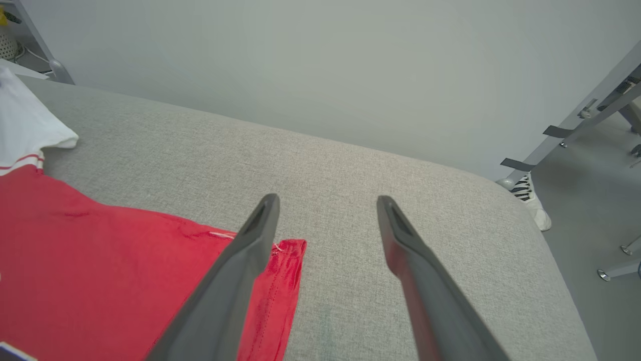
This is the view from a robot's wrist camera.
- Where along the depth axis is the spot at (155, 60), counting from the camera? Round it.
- 55 cm.
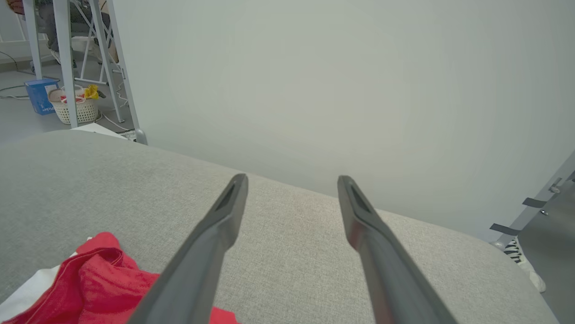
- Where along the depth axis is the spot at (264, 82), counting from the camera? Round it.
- 58 cm.
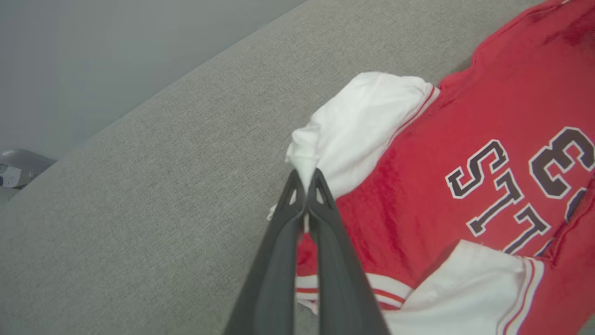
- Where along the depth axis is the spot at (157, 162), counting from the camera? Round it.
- 22 cm.
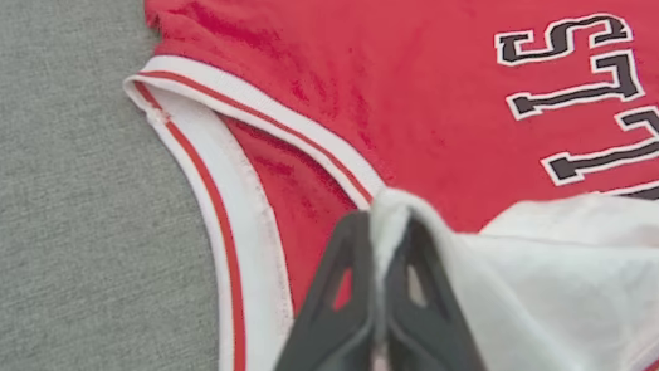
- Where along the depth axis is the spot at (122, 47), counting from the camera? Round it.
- 27 cm.
